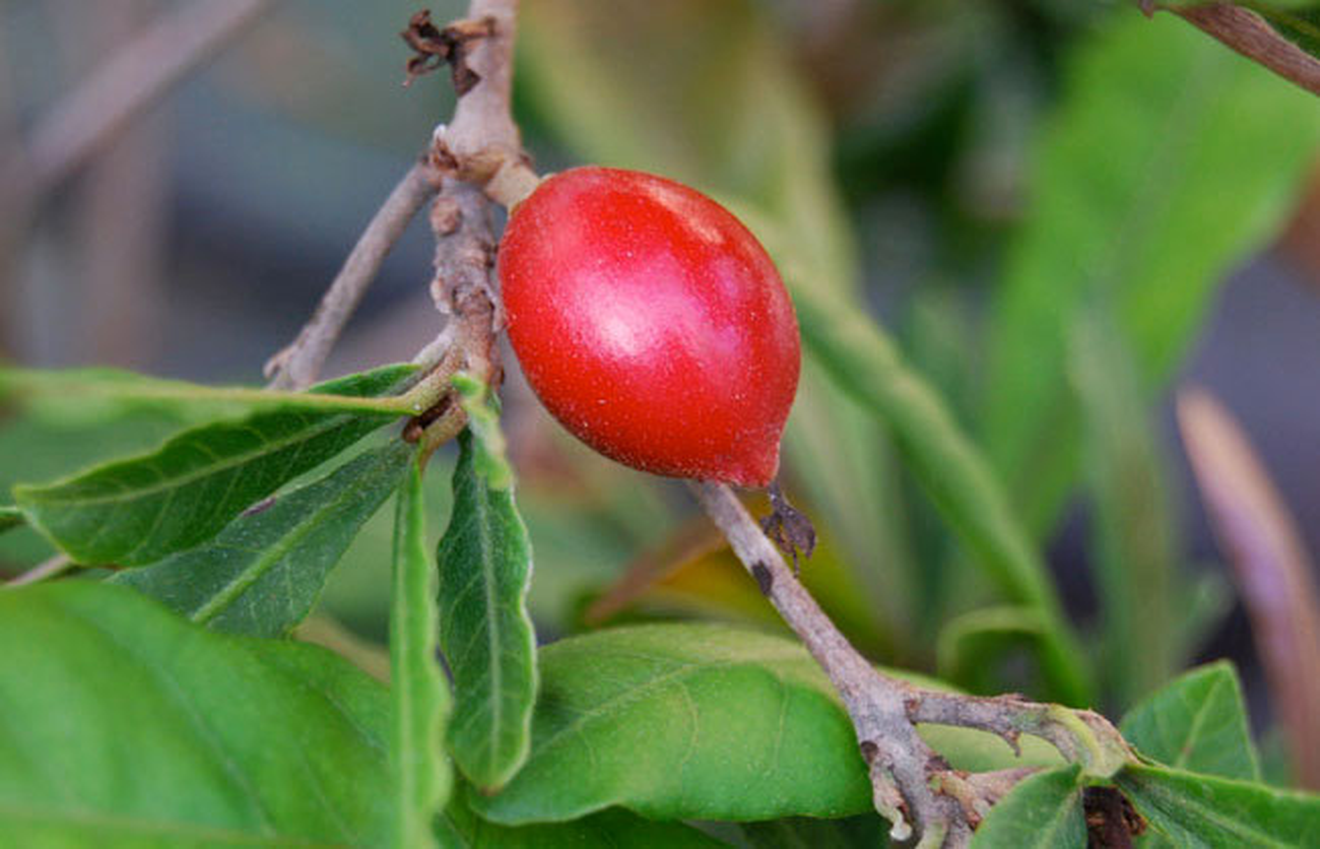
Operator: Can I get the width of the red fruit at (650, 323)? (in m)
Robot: 0.016 m
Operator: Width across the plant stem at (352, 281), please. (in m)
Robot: 0.002 m
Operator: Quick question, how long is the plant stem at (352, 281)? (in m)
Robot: 0.018 m
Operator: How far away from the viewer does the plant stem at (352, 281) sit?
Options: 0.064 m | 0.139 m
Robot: 0.139 m
